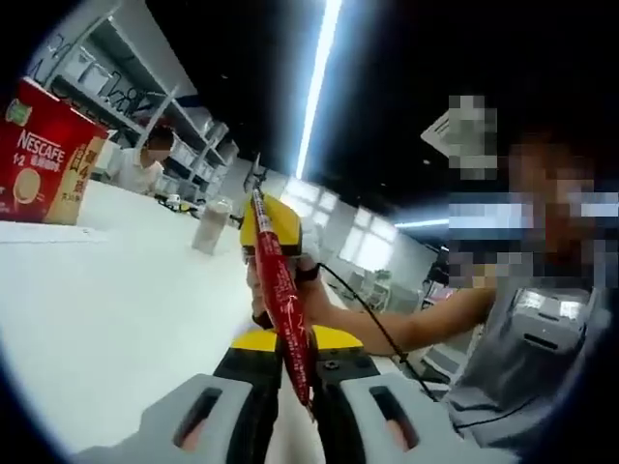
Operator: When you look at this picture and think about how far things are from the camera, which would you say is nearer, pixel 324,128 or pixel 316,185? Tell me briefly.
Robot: Looks like pixel 324,128.
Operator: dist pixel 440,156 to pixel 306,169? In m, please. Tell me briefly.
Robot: Around 2.97 m.
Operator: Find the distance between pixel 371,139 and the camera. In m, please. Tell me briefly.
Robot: Looks like 2.52 m.
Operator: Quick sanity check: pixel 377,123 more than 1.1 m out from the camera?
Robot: Yes.
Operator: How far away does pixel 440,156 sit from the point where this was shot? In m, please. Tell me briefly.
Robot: Approximately 2.05 m.
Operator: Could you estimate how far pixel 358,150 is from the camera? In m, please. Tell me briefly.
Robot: Roughly 2.92 m.
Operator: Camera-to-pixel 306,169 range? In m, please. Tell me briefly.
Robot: Approximately 4.44 m.
